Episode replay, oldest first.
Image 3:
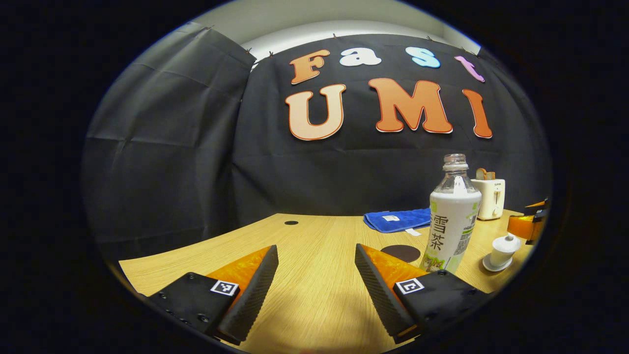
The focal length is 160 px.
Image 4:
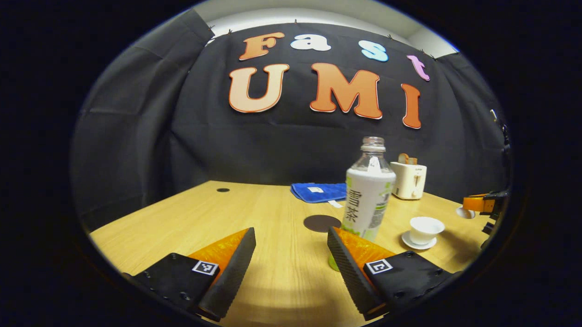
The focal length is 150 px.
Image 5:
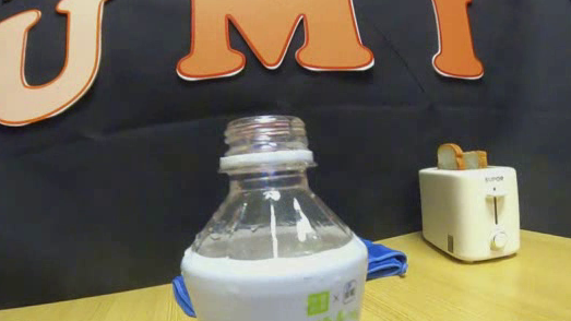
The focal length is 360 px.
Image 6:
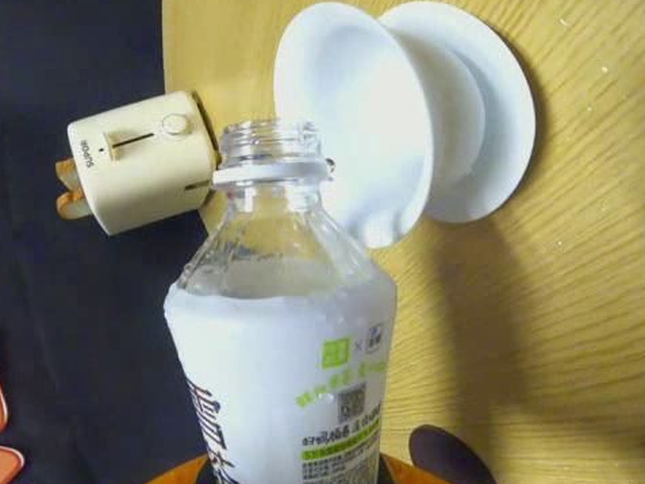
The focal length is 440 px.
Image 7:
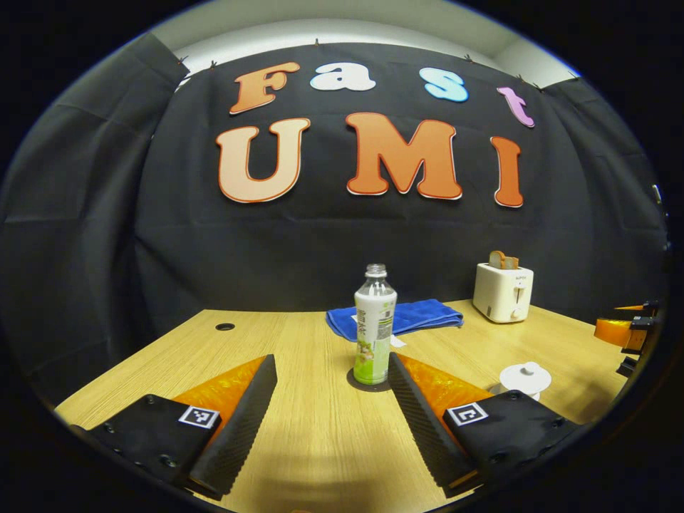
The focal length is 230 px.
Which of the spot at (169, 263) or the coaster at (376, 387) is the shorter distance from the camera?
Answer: coaster at (376, 387)
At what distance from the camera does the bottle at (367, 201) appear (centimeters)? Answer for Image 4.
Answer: 13.7
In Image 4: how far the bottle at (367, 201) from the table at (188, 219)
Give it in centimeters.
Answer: 38.2
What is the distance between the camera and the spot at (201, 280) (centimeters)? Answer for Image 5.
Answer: 8.9
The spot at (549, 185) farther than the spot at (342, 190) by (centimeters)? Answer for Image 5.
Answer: 11.0
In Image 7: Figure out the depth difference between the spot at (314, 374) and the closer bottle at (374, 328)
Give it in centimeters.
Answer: 5.5
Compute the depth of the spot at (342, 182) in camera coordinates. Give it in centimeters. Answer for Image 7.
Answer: 68.3
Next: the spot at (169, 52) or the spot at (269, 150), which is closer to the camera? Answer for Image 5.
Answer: spot at (269, 150)
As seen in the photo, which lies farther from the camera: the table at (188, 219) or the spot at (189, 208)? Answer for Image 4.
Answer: spot at (189, 208)
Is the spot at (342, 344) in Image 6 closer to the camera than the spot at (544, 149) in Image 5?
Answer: Yes
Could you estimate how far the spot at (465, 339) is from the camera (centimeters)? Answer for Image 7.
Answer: 49.5
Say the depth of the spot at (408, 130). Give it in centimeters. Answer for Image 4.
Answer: 67.9
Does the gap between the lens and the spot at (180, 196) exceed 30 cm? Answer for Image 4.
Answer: Yes
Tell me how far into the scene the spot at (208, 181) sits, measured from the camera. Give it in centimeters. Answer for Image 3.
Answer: 75.9
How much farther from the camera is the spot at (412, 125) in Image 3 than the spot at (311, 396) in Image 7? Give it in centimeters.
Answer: 27.1
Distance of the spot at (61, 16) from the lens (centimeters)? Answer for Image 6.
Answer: 74.2
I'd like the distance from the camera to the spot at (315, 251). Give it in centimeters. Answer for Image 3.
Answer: 34.4
